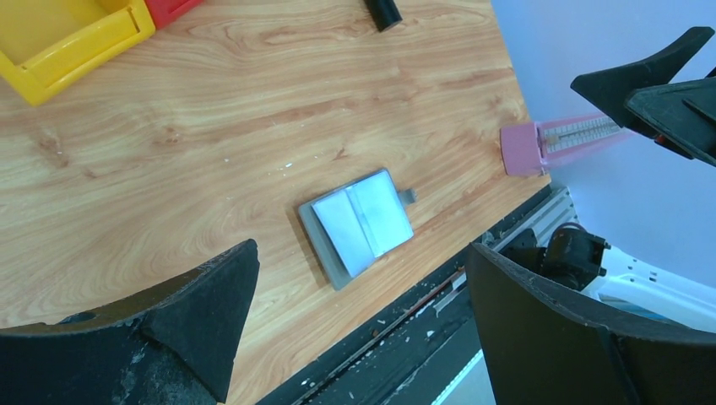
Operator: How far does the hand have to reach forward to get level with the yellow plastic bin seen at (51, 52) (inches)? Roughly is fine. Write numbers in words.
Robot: seven inches
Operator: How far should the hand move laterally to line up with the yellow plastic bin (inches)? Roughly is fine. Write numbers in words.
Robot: left nine inches
